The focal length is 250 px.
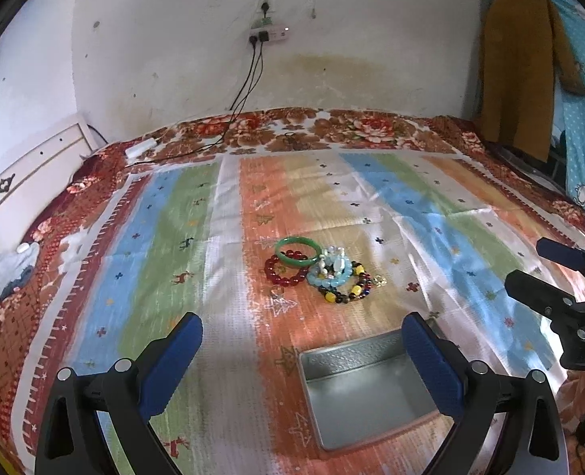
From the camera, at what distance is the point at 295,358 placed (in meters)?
0.25

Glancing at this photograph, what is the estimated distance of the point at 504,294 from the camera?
0.29 m

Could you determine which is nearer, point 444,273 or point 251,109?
point 444,273

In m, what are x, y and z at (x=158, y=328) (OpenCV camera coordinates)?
(-0.177, 0.117, 0.272)

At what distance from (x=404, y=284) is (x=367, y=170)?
43.1cm

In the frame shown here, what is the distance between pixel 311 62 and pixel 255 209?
81.9cm

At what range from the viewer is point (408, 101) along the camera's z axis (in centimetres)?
101.5

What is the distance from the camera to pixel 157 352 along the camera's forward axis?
0.07 meters

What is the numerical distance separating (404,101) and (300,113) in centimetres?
55.2

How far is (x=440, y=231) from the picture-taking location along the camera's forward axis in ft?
1.41

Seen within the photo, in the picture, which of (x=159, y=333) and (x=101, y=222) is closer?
(x=159, y=333)

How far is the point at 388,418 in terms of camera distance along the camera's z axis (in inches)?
7.16

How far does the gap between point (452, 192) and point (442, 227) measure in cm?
23.4

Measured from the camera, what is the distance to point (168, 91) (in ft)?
2.81

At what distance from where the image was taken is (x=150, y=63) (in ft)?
2.46

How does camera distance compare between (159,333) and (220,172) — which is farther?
(220,172)

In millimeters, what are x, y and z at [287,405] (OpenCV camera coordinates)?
(-6, 167, 205)
